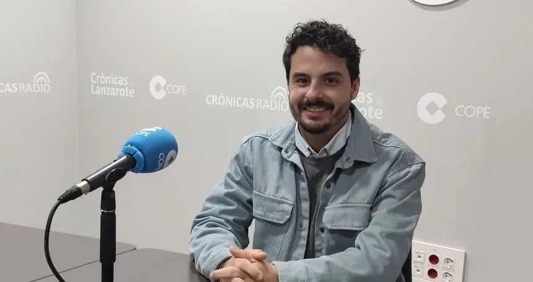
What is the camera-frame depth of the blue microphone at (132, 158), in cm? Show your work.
Edge pixels: (59, 197), (176, 157)
True span parallel to the image plane ≈ 26.0 cm
Apparent span = sqrt((176 - 59)^2 + (197 - 157)^2) = 124 px
Focal length ≈ 510 px
Distance = focal length * true span / apparent span = 510 * 26.0 / 124 = 106.9 cm
